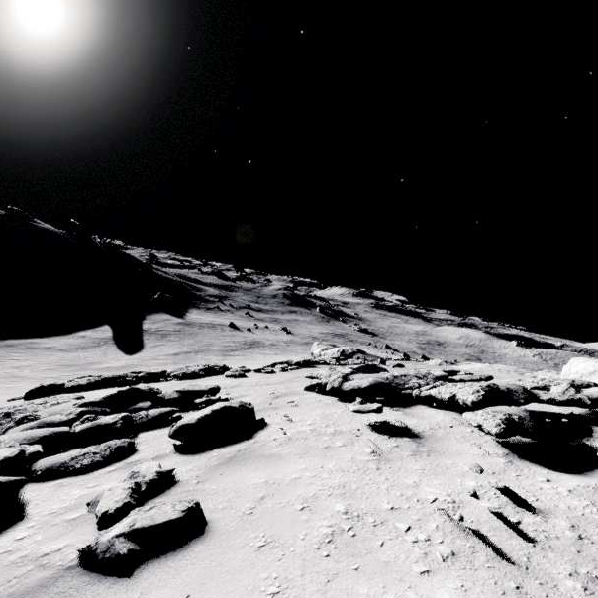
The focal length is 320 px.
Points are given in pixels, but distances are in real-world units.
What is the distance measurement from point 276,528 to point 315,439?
1.90 meters

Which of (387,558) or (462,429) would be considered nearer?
(387,558)

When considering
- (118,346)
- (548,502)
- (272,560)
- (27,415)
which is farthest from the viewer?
(118,346)

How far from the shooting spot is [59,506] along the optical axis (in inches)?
113

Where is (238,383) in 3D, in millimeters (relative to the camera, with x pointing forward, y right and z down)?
(10857, -2076, 2934)

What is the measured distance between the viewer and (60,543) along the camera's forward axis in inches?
89.6

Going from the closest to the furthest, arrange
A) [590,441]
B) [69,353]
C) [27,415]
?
[590,441] → [27,415] → [69,353]

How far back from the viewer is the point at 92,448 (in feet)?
13.4

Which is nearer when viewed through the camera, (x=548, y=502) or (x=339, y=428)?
(x=548, y=502)

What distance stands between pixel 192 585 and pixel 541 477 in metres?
2.95

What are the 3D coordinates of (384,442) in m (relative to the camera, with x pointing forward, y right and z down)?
(3.84, 1.03, 1.74)

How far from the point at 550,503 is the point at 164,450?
13.5ft

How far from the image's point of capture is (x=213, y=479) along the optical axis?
9.90 feet

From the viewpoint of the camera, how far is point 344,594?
1.56m

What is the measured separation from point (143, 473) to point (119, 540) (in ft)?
3.58

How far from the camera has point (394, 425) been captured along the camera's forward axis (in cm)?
462

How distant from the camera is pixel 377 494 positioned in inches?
99.3

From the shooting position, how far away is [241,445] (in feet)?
13.2

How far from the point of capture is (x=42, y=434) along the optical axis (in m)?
4.83

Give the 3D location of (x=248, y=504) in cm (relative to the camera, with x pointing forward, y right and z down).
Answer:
(244, -39, 158)

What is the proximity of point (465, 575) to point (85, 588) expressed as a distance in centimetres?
208

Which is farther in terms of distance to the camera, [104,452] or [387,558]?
[104,452]

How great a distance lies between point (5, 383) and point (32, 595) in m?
31.6
